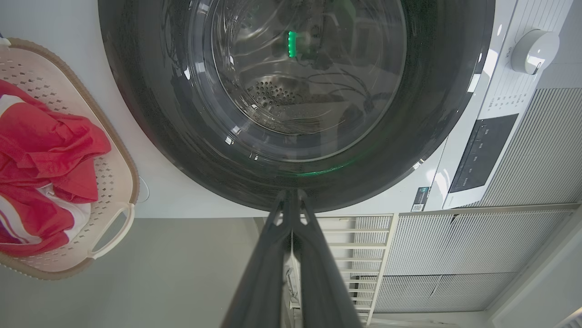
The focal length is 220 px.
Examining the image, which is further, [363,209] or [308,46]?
[363,209]

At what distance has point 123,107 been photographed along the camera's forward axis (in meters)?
0.364

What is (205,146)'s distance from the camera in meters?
0.356

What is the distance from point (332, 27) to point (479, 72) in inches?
7.54

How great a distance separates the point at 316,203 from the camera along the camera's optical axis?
1.280 feet

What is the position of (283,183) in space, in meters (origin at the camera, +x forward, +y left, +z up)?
(0.390, 0.009, -0.048)

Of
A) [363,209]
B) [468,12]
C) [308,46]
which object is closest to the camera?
[468,12]

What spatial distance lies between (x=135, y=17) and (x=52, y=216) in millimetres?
295

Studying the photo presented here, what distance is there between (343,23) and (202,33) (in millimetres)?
198

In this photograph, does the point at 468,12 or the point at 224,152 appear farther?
the point at 224,152

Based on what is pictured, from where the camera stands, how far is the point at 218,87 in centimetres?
35.7

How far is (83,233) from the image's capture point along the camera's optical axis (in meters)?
0.343

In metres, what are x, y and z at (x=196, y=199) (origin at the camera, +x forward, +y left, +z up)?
(0.466, 0.193, -0.090)

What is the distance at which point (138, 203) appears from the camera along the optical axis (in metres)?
0.486

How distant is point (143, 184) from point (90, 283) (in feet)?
0.783

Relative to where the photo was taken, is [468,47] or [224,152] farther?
[224,152]

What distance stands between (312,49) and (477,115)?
0.907ft

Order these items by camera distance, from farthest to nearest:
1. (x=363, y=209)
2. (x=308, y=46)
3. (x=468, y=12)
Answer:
(x=363, y=209), (x=308, y=46), (x=468, y=12)

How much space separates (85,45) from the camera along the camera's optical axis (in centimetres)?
31.2

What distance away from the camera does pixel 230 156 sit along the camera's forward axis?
372mm

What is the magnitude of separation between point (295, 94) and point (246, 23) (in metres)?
0.124

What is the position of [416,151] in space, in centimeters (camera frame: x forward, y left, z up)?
(32.6, -18.9, 0.7)

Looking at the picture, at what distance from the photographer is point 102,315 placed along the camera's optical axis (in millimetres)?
468
